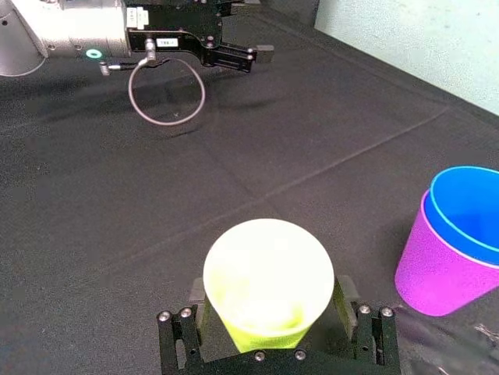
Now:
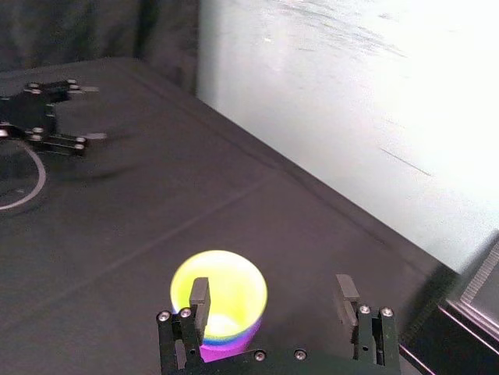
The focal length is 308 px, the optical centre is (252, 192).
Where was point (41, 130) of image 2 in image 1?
[212, 38]
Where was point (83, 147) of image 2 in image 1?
[252, 58]
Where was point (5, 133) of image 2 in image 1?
[176, 43]
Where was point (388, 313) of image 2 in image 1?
on the gripper
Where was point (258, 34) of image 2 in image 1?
out of view
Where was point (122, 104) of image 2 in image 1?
[255, 42]
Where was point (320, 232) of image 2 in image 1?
out of view
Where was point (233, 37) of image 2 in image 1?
out of view
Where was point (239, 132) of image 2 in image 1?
[390, 68]
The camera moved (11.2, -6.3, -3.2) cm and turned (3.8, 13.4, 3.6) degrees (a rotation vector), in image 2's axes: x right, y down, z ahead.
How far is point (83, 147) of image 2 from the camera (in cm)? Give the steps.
Same point in image 1: (252, 58)
Lens distortion: small
With the camera's turn undone = (252, 58) rotated by (-3.8, -13.4, -3.6) degrees = (172, 81)
Parallax in x = 172 - 83 = 89 px
Pixels from centre = 172 - 252 = -80 px
Depth = (focal length * move right - pixels from centre * move ahead) / parallax = (308 * 11.2 - (-80) * (-3.2)) / 89 = (3449.6 - 256) / 89 = 3193.6 / 89 = 35.9 cm
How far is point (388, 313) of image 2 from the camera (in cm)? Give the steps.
Same point in image 1: it moves with the camera, so can't triangulate
Depth by eye: about 15.0 cm
